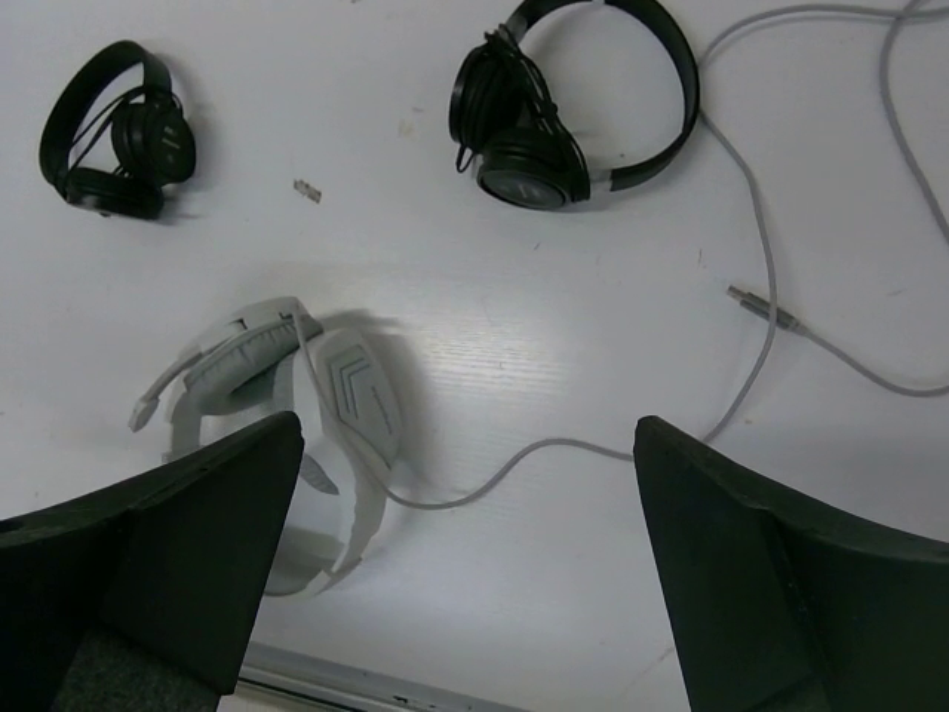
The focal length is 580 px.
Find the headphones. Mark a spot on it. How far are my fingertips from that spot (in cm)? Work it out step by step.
Where the fingertips would meet: pixel (464, 426), depth ≈ 14.9 cm
Headphones: pixel (153, 141), depth ≈ 47.6 cm
Forward = object depth - fingertip depth = 47.6 - 14.9 = 32.7 cm
Right of the fingertips ≈ -27.0 cm
Down from the fingertips ≈ -19.3 cm
Distance = sqrt(forward^2 + right^2 + down^2) = sqrt(32.7^2 + (-27.0)^2 + (-19.3)^2) = 46.6 cm
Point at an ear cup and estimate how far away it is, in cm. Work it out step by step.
Position in the image: (100, 192)
Edges: (110, 212), (118, 177)
Span in the image = sqrt((118 - 110)^2 + (212 - 177)^2) = 36 px
Actual span ≈ 3.0 cm
Depth = focal length * actual span / span in the image = 580 * 3.0 / 36 = 48.3 cm
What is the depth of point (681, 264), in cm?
40.9
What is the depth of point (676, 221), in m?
0.411
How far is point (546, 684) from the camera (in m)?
0.422
